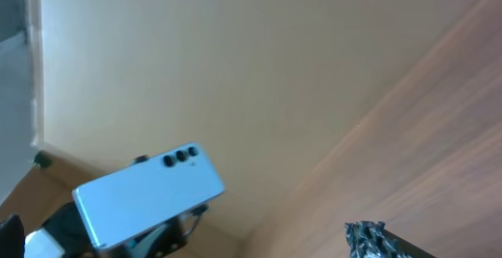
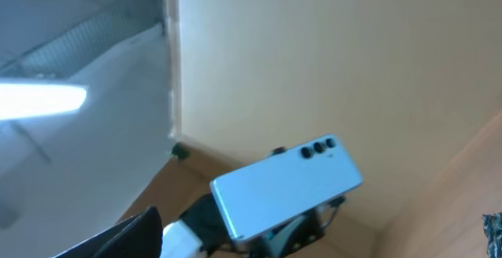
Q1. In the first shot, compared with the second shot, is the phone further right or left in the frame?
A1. Left.

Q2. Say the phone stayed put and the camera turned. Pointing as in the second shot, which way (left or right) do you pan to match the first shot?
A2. Right.

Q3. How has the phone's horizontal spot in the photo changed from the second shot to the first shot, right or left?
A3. Left.

